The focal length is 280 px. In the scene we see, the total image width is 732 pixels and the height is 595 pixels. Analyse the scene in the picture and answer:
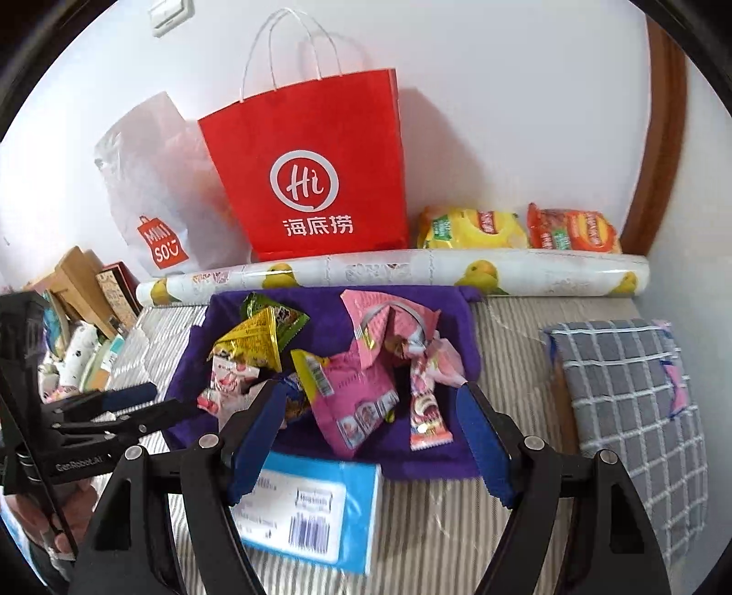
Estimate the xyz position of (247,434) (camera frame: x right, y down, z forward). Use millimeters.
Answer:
(-40, 39, 77)

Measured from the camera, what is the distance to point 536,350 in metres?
0.294

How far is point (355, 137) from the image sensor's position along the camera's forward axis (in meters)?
0.253

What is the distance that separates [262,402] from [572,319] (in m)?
0.380

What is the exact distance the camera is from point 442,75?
0.899 ft

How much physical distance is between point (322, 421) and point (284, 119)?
301 millimetres

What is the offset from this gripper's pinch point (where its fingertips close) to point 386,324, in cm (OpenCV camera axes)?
(1.1, -2.6, 10.6)

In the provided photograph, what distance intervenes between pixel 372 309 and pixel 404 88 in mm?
314

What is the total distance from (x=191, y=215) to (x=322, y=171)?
20.0 centimetres

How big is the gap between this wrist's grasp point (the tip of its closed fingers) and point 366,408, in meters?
0.109

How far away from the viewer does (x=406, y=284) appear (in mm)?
333

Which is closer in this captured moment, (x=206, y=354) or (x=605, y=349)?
(x=605, y=349)

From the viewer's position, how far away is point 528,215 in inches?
15.86

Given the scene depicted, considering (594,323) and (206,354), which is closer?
(594,323)

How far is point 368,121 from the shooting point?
0.785 ft

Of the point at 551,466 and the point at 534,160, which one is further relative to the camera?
the point at 534,160

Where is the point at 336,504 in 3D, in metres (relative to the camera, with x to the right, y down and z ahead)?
(-0.025, 0.137, 0.166)

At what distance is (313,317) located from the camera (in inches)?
13.99

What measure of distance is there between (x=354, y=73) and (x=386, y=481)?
0.387 meters

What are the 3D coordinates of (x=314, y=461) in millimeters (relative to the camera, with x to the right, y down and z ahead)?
(-43, 114, 191)

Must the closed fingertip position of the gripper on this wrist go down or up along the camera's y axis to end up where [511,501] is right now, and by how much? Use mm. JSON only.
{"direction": "down", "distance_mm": 17}

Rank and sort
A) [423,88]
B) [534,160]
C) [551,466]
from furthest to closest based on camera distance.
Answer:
1. [534,160]
2. [423,88]
3. [551,466]

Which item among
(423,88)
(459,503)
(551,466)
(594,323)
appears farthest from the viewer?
(423,88)

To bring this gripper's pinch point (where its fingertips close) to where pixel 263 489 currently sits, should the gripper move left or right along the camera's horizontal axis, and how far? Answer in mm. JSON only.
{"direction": "left", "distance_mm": 84}

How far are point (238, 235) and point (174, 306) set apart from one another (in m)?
0.183

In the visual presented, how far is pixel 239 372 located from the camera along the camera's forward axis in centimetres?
29.1

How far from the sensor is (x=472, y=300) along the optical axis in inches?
12.37
